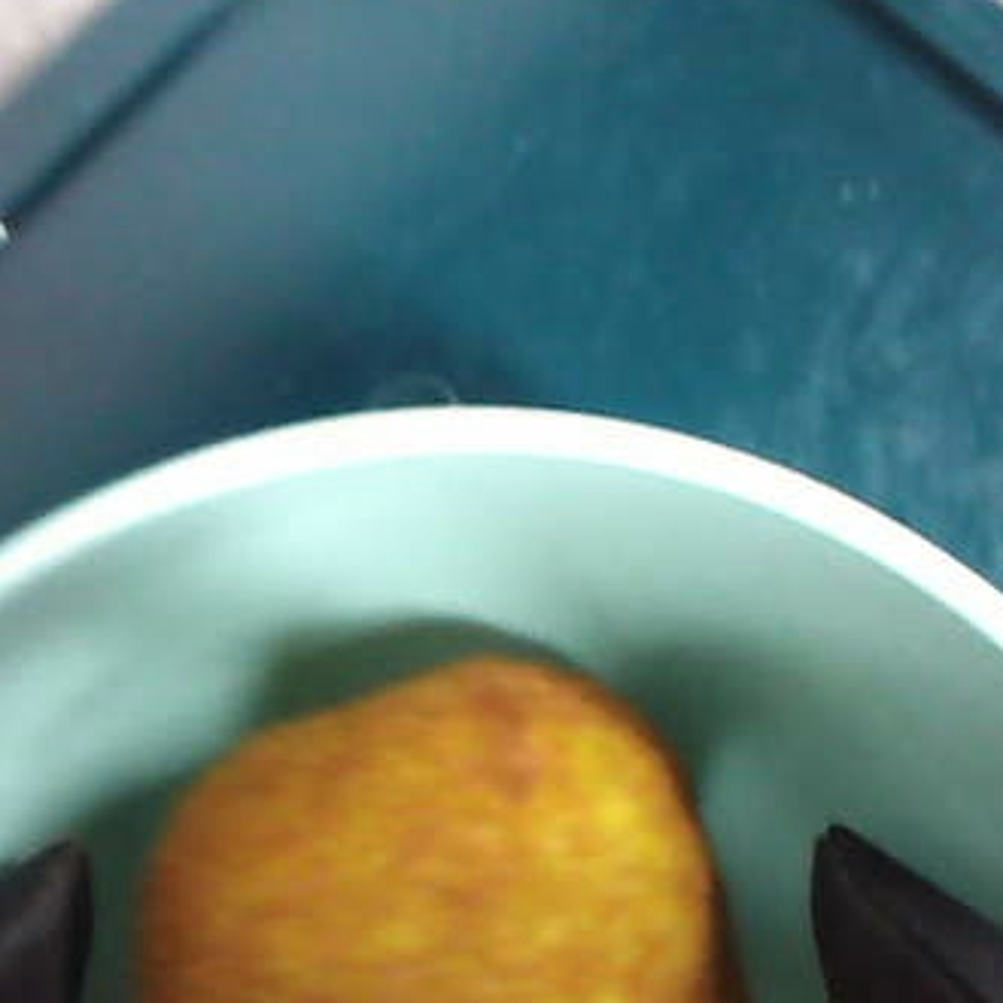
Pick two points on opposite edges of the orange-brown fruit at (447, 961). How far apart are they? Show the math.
Physical size ≈ 5.0 cm
Edge pixels: (138, 961), (734, 961)
Size in pixels = 734 − 138 = 596 px
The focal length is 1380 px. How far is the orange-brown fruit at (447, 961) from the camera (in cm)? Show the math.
Depth = focal length × physical size ÷ size in pixels = 1380 × 5.0 ÷ 596 = 11.6 cm
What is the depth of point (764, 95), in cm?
18.0
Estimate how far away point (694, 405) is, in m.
0.17
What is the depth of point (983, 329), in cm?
17.6
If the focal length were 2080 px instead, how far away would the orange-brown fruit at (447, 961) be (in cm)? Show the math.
Depth = focal length × physical size ÷ size in pixels = 2080 × 5.0 ÷ 596 = 17.4 cm
